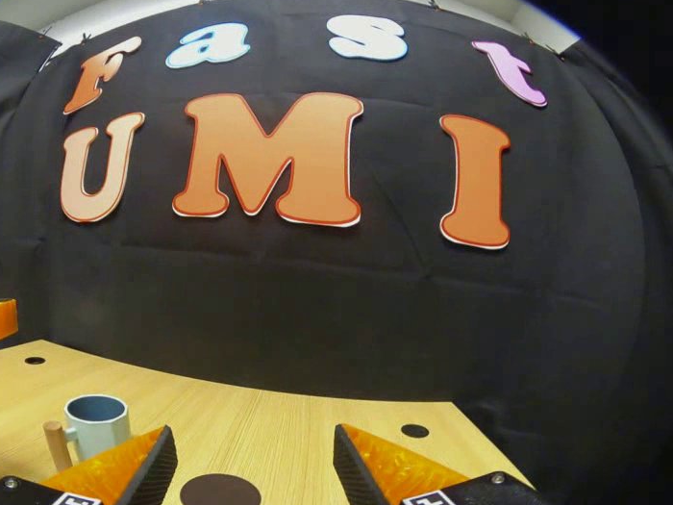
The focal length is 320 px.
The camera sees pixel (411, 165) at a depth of 602 millimeters.
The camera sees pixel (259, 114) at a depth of 624 millimeters.
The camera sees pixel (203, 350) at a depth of 600 millimeters.
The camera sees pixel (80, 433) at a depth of 179 millimeters.
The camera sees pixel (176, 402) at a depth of 449 millimeters.
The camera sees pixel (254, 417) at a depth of 451 millimeters.
